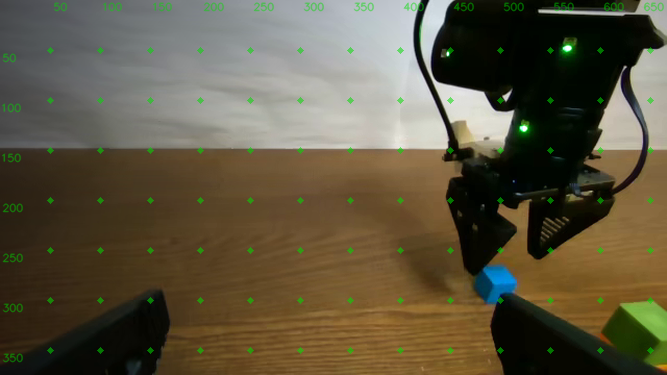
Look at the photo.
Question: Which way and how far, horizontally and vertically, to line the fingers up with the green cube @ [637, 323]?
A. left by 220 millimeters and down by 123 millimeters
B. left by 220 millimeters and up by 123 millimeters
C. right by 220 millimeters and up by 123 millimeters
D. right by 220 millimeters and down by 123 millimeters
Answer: D

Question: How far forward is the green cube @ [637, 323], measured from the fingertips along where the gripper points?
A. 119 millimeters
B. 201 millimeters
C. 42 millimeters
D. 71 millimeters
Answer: A

